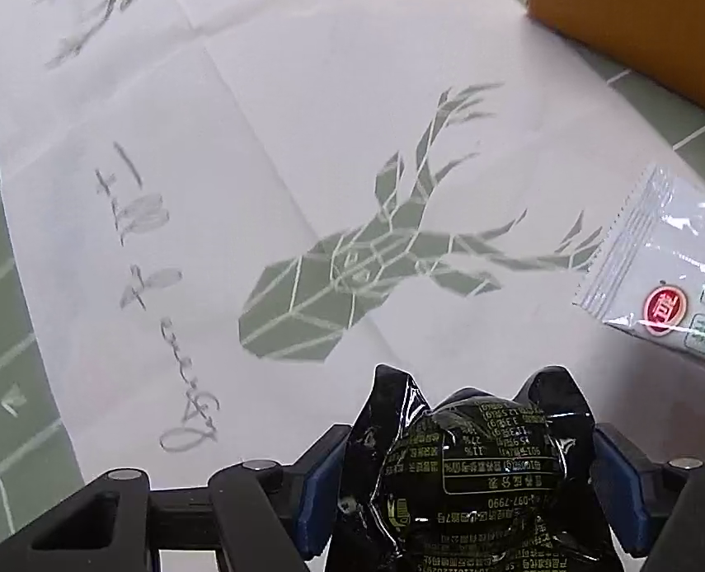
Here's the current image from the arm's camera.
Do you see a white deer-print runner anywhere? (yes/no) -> yes
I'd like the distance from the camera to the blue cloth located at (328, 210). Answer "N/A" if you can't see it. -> N/A
